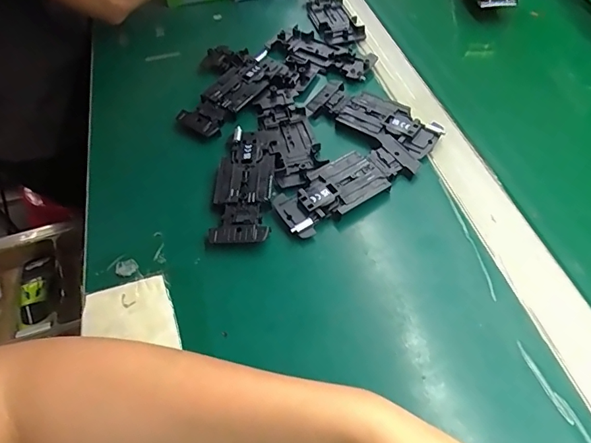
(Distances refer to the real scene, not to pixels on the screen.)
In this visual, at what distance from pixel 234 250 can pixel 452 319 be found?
0.163 metres

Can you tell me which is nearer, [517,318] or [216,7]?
[517,318]

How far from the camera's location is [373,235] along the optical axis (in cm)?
35.4

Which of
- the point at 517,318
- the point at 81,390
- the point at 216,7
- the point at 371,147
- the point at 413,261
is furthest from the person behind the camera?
the point at 216,7

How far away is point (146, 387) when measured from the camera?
0.240 m

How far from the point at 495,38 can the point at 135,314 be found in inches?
20.57

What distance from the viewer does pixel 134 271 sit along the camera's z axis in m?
0.338

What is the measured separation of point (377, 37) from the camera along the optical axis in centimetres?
50.4

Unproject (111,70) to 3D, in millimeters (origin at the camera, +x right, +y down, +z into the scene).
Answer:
(-226, -186, 552)

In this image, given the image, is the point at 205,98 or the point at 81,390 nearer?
the point at 81,390

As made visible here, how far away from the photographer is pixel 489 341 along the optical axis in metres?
0.295

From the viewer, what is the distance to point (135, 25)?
55.2 centimetres

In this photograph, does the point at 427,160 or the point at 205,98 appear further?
the point at 205,98

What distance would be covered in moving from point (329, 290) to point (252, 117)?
0.622 feet

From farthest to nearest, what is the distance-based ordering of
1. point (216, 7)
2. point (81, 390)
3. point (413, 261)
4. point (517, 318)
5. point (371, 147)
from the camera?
point (216, 7), point (371, 147), point (413, 261), point (517, 318), point (81, 390)

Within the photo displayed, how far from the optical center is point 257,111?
428mm

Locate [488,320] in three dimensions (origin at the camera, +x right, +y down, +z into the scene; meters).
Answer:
(0.130, 0.067, 0.302)

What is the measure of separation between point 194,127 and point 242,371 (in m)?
0.248

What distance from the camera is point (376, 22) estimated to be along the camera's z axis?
52.2 centimetres

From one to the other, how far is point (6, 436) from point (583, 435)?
311 mm

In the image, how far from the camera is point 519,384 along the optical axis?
0.919 feet

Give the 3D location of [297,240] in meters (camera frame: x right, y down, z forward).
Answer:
(0.002, 0.015, 0.344)

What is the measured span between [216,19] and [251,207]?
0.319 m
